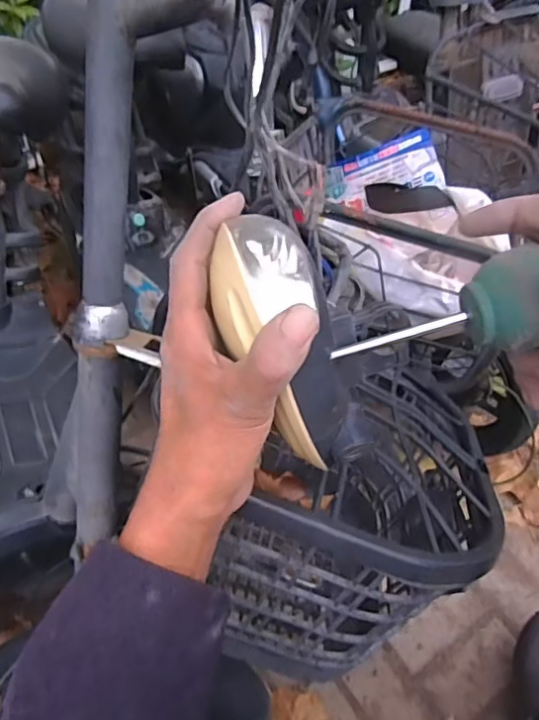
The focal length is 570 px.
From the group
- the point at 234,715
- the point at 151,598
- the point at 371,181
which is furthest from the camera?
the point at 371,181

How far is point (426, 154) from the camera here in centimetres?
72.0

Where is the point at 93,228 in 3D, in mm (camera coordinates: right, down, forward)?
(-136, -99, 442)

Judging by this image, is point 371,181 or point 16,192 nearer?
point 371,181

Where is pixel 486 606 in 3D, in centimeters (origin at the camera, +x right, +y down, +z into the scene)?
(39.1, 45.0, 99.8)

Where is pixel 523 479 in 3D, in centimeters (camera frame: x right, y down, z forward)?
(53.4, 25.7, 117.7)

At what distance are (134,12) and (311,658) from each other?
1.567 ft

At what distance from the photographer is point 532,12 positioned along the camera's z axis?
2.538ft

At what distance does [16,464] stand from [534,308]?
2.538 feet

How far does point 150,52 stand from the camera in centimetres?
92.9

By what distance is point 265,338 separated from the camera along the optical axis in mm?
246

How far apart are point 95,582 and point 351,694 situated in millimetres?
812

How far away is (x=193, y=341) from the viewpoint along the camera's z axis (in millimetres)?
283

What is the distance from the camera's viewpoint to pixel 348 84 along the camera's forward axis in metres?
1.528

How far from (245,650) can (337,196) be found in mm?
589

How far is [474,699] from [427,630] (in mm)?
123

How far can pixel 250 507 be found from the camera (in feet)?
1.065

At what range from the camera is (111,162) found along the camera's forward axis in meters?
0.428

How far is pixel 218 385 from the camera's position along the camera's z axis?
0.883 feet

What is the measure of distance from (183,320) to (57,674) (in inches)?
6.81

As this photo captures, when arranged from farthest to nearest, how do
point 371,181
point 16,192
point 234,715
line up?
point 16,192 → point 371,181 → point 234,715

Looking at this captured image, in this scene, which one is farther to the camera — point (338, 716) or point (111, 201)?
point (338, 716)

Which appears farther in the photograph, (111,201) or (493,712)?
(493,712)
